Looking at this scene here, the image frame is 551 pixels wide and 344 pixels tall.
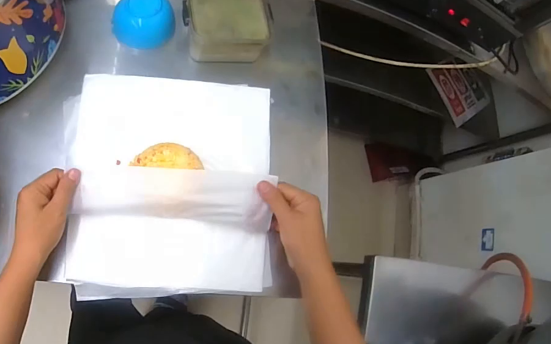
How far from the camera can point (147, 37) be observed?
481mm

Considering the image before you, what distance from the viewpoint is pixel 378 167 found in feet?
5.489

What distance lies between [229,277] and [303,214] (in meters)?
0.126

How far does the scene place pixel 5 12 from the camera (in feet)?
0.881

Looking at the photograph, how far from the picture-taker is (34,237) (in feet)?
1.047

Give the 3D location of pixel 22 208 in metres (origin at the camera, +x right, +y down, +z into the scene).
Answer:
(-0.261, 0.030, 0.327)

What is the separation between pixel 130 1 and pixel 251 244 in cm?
35.7

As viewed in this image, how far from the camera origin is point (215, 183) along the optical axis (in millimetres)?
433

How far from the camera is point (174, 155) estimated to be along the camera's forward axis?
0.413 meters

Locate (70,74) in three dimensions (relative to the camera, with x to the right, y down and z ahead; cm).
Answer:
(-26.2, -14.5, 44.3)

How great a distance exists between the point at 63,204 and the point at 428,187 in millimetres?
1410

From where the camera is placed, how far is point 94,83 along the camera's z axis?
44.3 cm

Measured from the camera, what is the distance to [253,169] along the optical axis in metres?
0.488

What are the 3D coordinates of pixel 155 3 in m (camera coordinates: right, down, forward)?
(-0.139, -0.232, 0.451)

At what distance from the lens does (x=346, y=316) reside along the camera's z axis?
1.321 feet

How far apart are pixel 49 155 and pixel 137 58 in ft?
0.607
